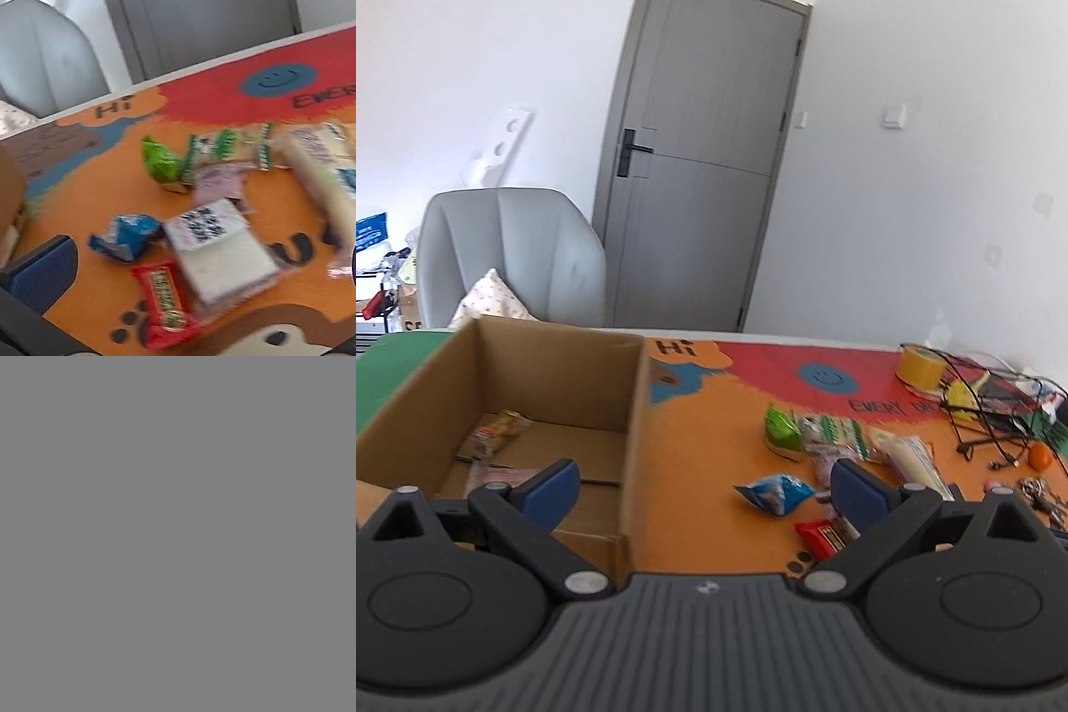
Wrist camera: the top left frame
The image puts the white pack at (223,256) at a depth of 0.257 m.
Of the blue packet at (123,237) and the red bar at (166,303), the camera is farther from the blue packet.
In reality, the white pack at (223,256) is 0.050 m wide.
A string stretched from the green packet at (160,159) to the white pack at (223,256) would measure 0.134 m.
